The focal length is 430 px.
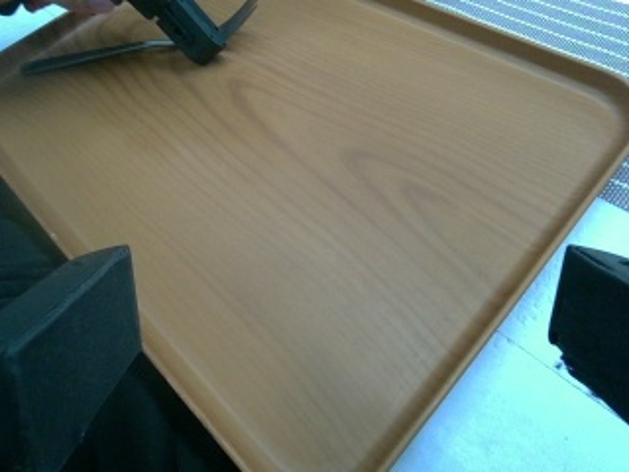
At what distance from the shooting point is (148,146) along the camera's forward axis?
0.258 meters

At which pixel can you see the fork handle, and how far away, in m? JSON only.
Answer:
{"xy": [85, 56], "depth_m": 0.311}

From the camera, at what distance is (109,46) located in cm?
31.8

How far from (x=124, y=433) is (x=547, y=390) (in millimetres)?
173

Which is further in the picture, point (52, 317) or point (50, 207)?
point (50, 207)

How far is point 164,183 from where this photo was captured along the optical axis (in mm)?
242

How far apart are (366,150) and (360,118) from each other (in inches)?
0.96

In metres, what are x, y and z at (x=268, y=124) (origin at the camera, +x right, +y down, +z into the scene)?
(-0.028, -0.067, 0.256)

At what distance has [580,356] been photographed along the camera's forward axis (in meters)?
0.087

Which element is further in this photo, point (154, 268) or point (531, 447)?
point (154, 268)

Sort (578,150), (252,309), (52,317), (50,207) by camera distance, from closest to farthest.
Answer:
1. (52,317)
2. (252,309)
3. (578,150)
4. (50,207)

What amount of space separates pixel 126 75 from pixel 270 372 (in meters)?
0.236

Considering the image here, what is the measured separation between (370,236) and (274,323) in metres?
0.062

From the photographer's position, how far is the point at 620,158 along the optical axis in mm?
203

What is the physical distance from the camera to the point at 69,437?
0.216ft

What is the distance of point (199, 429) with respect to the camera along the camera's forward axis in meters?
0.175

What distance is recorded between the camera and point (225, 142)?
0.253 meters

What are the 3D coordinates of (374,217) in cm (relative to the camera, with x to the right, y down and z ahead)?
(3.0, -0.9, 21.5)
